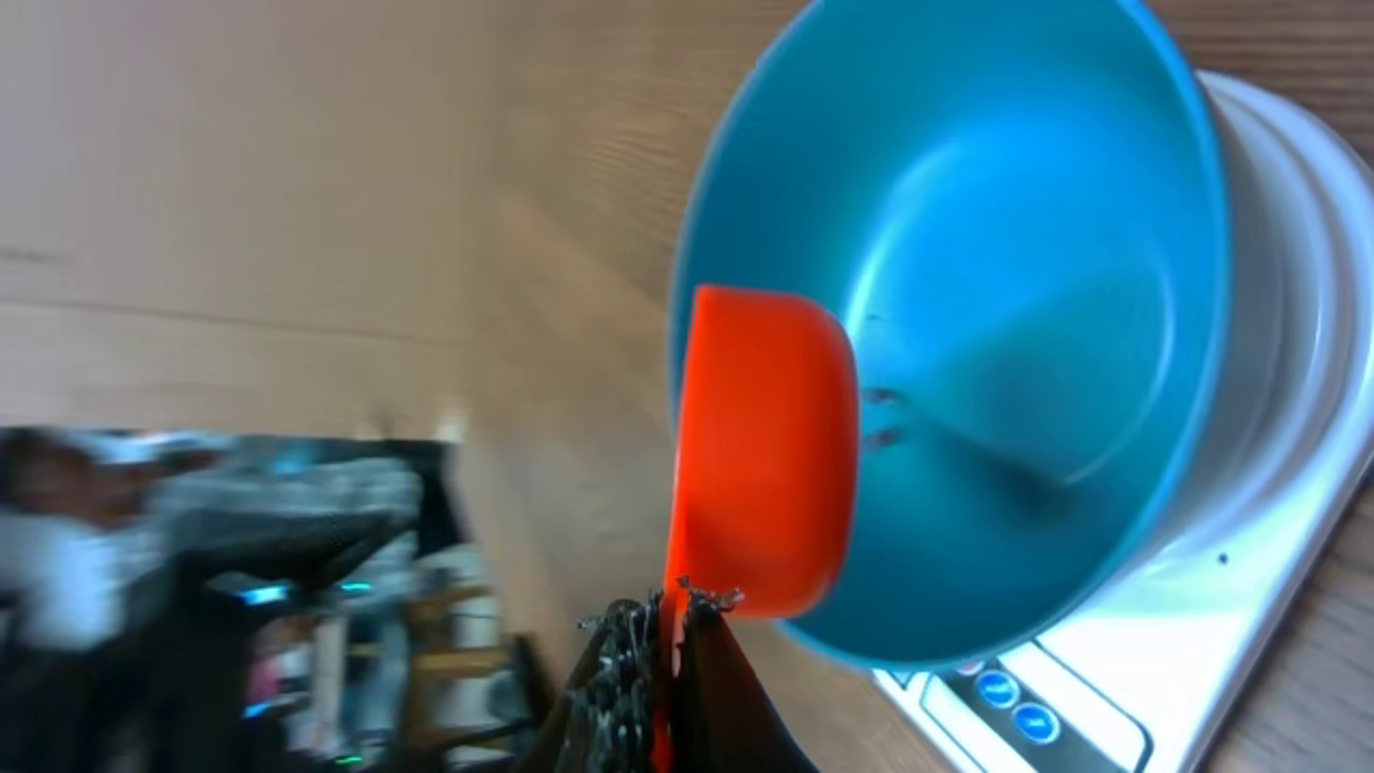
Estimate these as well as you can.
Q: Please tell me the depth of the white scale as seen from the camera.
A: ~0.186 m
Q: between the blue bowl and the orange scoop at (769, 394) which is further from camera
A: the blue bowl
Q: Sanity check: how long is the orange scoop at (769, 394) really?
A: ~0.055 m
